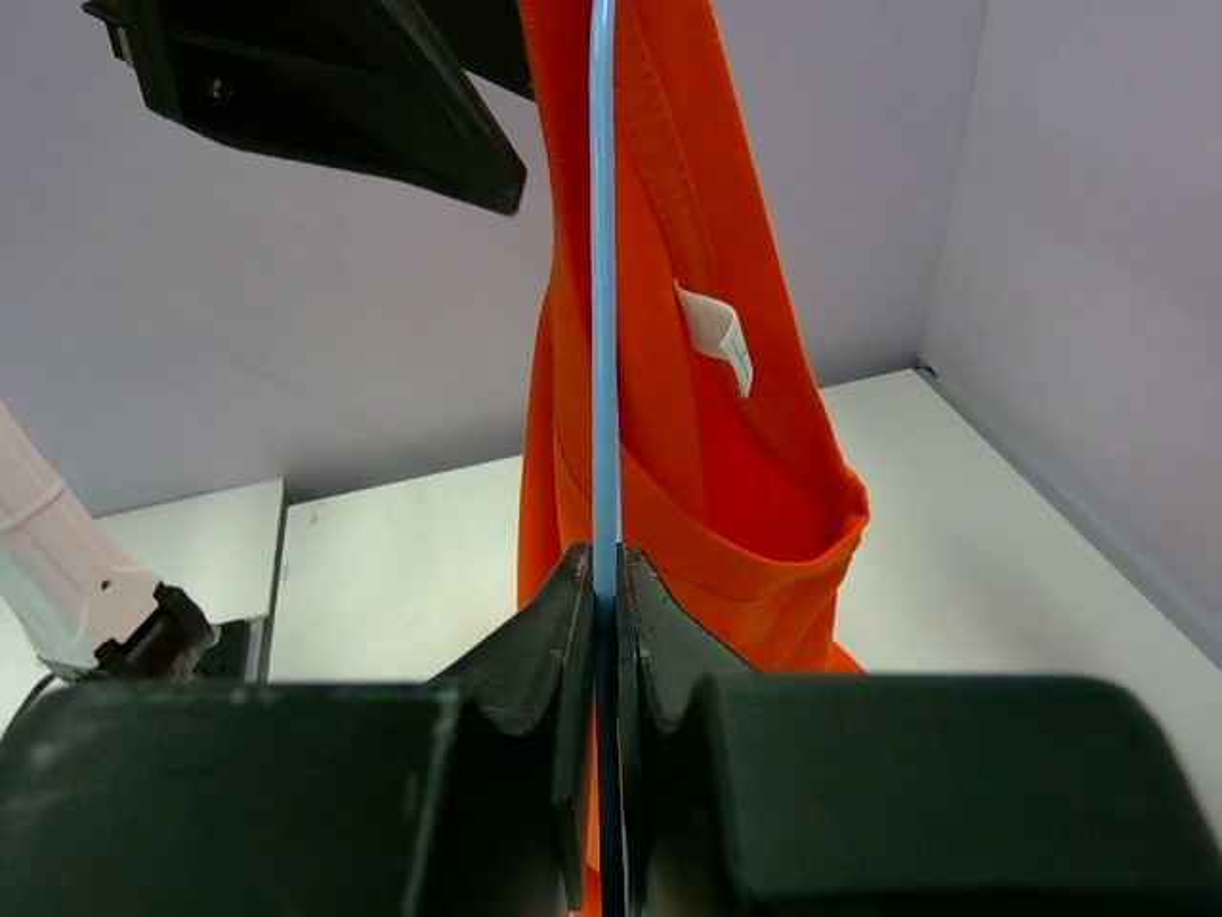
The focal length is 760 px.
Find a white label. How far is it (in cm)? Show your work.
Pixel: (715, 325)
Edges: (694, 345), (742, 331)
Apparent size = √((742 − 694)² + (345 − 331)²) = 50 px
True size ≈ 1.4 cm
Depth = focal length × true size ÷ apparent size = 760 × 1.4 ÷ 50 = 21.3 cm
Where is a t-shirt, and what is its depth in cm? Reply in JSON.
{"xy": [745, 501], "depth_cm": 24.7}
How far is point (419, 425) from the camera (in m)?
0.784
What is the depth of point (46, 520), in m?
0.413
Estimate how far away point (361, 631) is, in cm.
63.2
